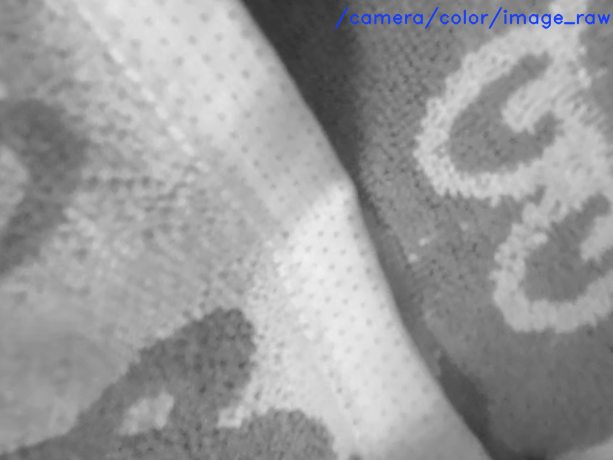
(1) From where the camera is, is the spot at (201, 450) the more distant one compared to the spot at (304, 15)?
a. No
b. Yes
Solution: b. Yes
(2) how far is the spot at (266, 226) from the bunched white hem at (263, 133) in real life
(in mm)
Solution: 13 millimetres
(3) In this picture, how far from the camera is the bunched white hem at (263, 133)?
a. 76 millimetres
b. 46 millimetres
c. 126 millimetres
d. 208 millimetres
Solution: a. 76 millimetres
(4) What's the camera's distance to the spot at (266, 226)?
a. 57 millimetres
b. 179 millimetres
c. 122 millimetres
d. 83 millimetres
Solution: d. 83 millimetres
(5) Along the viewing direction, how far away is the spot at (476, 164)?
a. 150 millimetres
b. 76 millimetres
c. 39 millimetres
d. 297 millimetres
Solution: b. 76 millimetres
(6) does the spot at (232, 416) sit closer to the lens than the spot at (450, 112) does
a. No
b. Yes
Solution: a. No
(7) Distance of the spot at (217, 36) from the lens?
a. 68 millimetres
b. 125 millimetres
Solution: a. 68 millimetres
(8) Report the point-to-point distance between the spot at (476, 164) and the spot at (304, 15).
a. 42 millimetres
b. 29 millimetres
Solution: b. 29 millimetres
